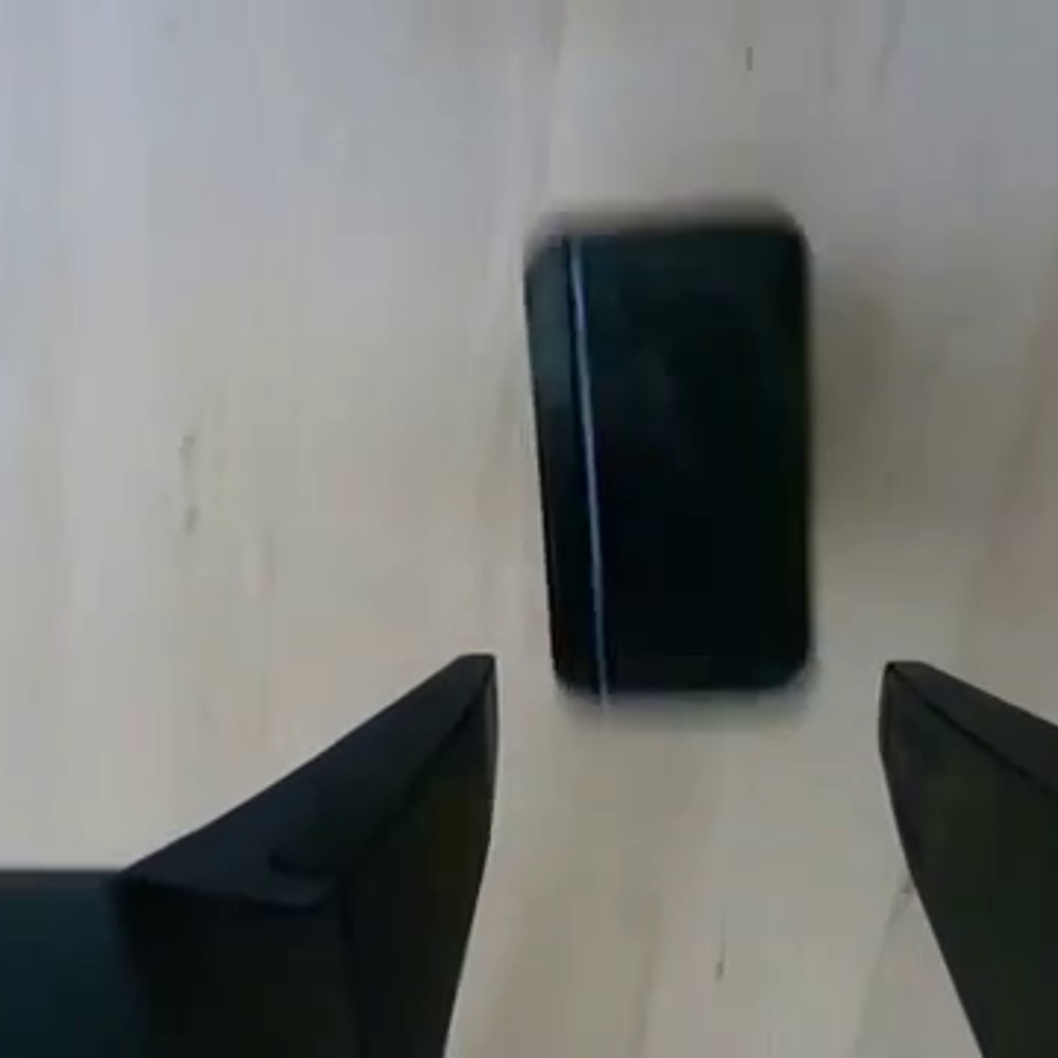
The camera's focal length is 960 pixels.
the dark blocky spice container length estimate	0.053 metres
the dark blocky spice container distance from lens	0.106 metres
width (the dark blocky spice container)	0.030 metres
